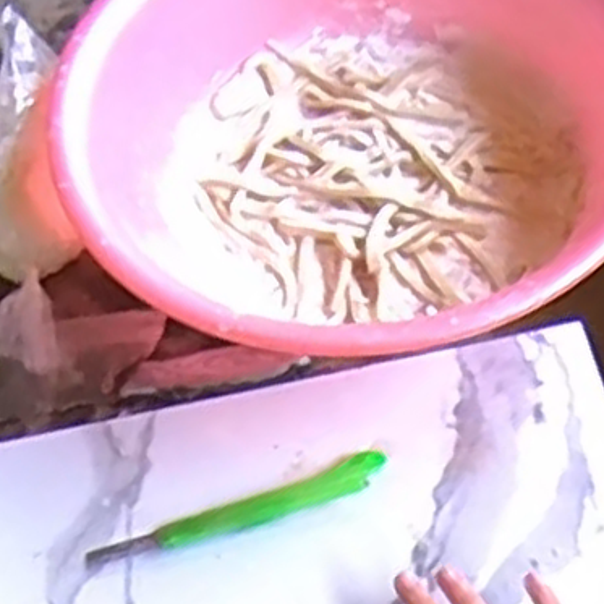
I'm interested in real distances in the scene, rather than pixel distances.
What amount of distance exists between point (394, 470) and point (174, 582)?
0.150 metres

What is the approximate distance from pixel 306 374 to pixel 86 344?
0.520 feet

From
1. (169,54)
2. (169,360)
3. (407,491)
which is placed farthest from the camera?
(169,54)

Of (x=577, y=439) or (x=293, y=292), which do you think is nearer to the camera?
(x=577, y=439)

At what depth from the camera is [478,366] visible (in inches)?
27.97

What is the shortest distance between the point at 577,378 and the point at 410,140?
0.237m

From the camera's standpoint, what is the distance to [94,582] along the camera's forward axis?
659 mm

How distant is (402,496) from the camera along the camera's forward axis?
2.169 ft

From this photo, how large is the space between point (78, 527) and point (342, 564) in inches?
6.61

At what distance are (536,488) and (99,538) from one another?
273 millimetres

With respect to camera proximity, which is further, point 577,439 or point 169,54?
point 169,54

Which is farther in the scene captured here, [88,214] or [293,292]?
[293,292]

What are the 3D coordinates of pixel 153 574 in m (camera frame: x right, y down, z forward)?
(-0.090, 0.164, 0.654)

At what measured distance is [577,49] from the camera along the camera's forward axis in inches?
31.36

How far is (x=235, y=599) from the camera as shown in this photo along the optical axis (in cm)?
63.9

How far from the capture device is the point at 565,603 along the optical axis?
2.032 ft

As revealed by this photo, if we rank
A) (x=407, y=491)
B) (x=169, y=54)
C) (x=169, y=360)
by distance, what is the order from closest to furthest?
(x=407, y=491), (x=169, y=360), (x=169, y=54)

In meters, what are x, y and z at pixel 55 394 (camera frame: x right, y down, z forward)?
(-0.167, 0.063, 0.749)

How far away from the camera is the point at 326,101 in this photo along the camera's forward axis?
2.826ft

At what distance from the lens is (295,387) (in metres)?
0.716

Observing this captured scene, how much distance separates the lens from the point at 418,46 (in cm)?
88.8

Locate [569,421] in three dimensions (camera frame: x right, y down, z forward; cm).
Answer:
(17.1, 7.6, 67.8)

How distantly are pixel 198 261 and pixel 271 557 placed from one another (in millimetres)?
231
